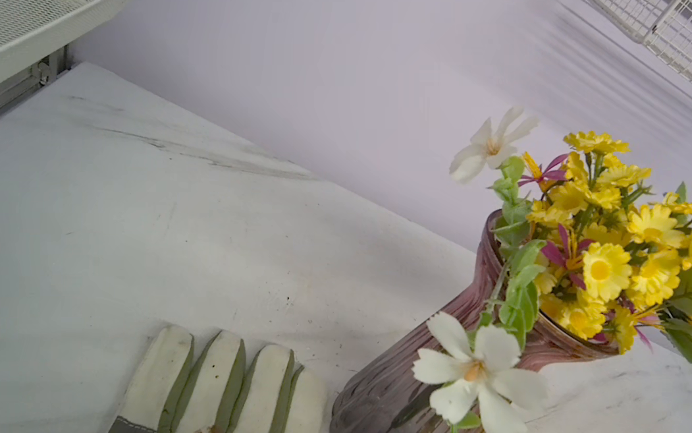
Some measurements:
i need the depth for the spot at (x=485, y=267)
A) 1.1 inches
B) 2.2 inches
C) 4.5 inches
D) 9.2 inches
D)
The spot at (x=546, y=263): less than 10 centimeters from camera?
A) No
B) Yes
A)
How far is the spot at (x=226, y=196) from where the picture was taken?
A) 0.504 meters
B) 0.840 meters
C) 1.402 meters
A)
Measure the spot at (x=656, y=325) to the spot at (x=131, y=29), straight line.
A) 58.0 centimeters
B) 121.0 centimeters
A)
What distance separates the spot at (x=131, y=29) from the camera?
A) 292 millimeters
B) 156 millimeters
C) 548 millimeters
C)
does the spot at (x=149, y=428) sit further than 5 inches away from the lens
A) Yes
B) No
A)
